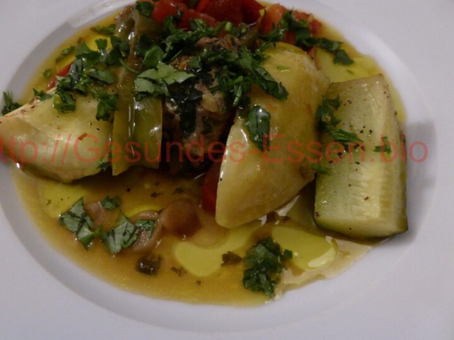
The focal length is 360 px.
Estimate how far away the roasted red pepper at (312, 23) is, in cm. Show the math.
Edges: (263, 15), (316, 34)
True size ≈ 3.4 cm
Apparent size = sqrt((316 - 263)^2 + (34 - 15)^2) = 56 px
Distance from the camera = focal length * true size / apparent size = 360 * 3.4 / 56 = 21.9 cm
